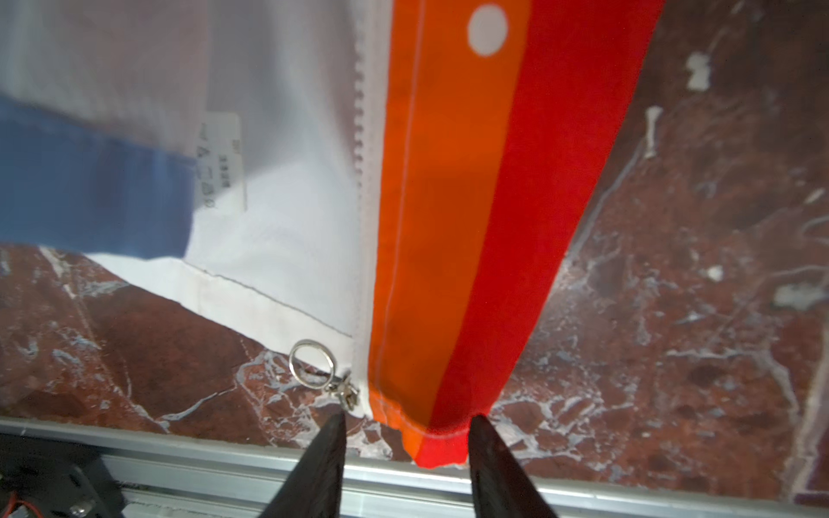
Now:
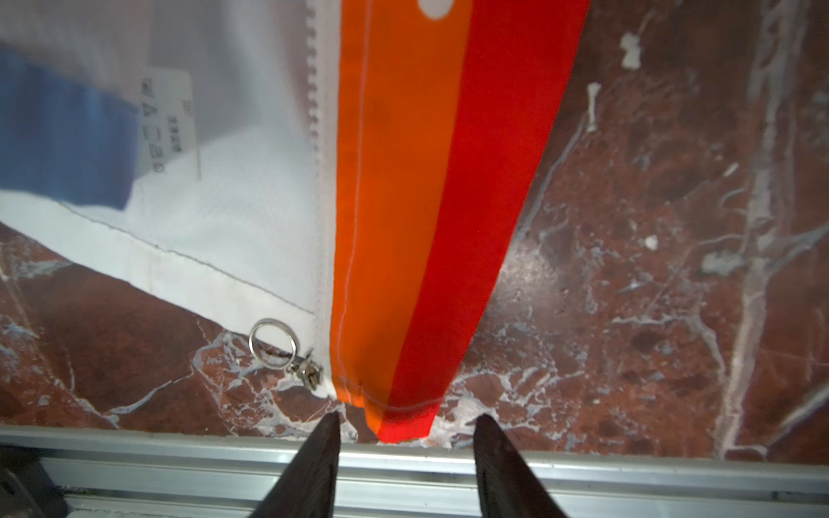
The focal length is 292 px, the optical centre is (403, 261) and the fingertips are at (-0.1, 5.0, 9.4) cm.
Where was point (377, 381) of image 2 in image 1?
[415, 403]
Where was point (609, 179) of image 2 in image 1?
[669, 207]
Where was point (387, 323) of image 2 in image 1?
[427, 347]
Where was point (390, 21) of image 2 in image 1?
[439, 61]
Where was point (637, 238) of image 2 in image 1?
[698, 269]
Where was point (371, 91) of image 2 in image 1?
[417, 130]
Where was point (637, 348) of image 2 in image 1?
[694, 382]
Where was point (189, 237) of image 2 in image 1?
[235, 263]
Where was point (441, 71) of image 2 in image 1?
[490, 105]
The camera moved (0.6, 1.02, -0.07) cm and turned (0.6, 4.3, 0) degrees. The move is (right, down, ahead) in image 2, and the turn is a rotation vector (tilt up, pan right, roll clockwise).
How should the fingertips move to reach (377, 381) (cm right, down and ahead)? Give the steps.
Match in image 1: (415, 403)
Lens distortion: small
With the camera's turn undone = (415, 403) rotated by (-0.6, -4.3, 0) degrees = (393, 407)
Disparity in y = 407 − 381 = 26 px
Pixels from centre = 407 − 261 = 146 px
Depth = (focal length × move down − pixels from centre × move ahead) / disparity = (292 × 1.02 − 146 × (-0.07)) / 26 = (297.84 − (-10.22)) / 26 = 308.06 / 26 = 11.8 cm
Right of the camera ≈ -1.0 cm
Down from the camera ≈ 4.5 cm
From the fingertips = (right, down, depth) − fingertips = (-1.0, 4.5, 11.8) − (-0.1, 5.0, 9.4) = (-0.9, -0.5, 2.4) cm
Between the fingers? no
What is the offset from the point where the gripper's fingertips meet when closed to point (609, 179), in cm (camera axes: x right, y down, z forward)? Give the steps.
Match in image 1: (669, 207)
Lens distortion: small
With the camera's turn undone = (669, 207) rotated by (-0.6, -4.3, 0) degrees = (631, 213)
Disparity in y = 213 − 179 = 34 px
Pixels from centre = 213 − 261 = -48 px
Depth = (focal length × move down − pixels from centre × move ahead) / disparity = (292 × 1.02 − (-48) × (-0.07)) / 34 = (297.84 − 3.36) / 34 = 294.48 / 34 = 8.7 cm
Right of the camera = (x − centre x) × depth / focal length = (609 − 403) × 8.7 / 292 = 6.1 cm
Down from the camera = (y − centre y) × depth / focal length = (179 − 261) × 8.7 / 292 = -2.4 cm
From the fingertips = (right, down, depth) − fingertips = (6.1, -2.4, 8.7) − (-0.1, 5.0, 9.4) = (6.2, -7.4, -0.7) cm
Between the fingers? no
